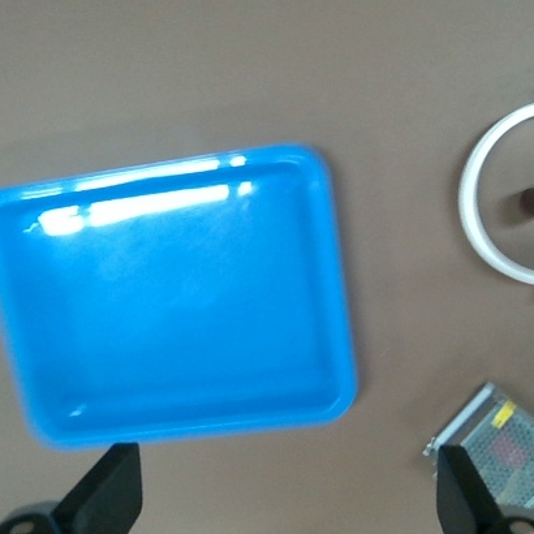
by how far is the blue tray located at (169, 296) above or below the gripper axis in the wrist cam image
Reply in plain English. Relative to where the jaws point in the wrist view, the blue tray located at (169, 296) is 0.018 metres up.
what's the side-to-side gap from the fingers to the blue tray located at (169, 296)
Reply in plain English. The left/right gap between the gripper fingers and the blue tray located at (169, 296) measures 0.141 metres left.
How far must the end effector move forward until its tips are level with the blue tray located at (169, 296)? Reply in plain English. The forward offset of the blue tray located at (169, 296) from the gripper's fingertips along the gripper's axis is 0.343 metres.
